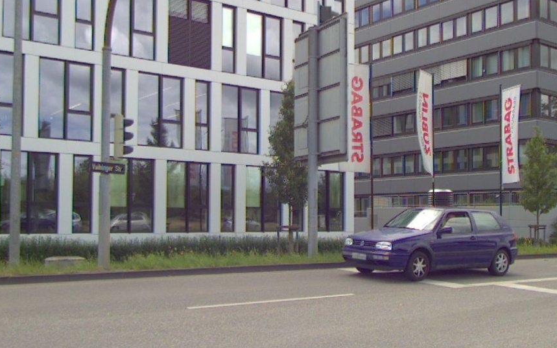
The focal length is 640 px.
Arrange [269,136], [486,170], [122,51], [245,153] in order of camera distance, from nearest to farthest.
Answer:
[269,136] < [122,51] < [245,153] < [486,170]

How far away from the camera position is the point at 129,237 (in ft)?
82.0

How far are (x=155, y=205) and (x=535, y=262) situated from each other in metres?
16.1

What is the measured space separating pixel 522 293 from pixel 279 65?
22.5 meters

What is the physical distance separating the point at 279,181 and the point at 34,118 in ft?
31.2

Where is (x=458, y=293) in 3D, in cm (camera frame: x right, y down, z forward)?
(283, 181, 1012)

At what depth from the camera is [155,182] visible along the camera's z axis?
87.9ft

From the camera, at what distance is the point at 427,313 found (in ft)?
27.5

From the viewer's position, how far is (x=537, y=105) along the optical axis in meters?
45.6

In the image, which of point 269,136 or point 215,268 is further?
point 269,136

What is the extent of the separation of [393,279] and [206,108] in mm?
18346

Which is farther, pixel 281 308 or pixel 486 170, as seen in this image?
pixel 486 170

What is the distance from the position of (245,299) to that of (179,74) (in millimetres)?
19952

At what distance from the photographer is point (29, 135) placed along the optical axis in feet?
77.8

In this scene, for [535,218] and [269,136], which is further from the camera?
[535,218]

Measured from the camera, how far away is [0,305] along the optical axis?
8284 mm

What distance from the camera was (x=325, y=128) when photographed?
52.1 feet

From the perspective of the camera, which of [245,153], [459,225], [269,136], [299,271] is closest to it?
[299,271]

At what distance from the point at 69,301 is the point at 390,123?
4941 cm

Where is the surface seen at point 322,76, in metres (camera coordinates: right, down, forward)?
(1.09, -2.34, 16.13)

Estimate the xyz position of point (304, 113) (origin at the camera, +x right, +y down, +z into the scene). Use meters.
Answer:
(0.65, -1.47, 16.26)

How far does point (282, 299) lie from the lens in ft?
30.4

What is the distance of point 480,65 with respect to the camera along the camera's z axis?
1914 inches
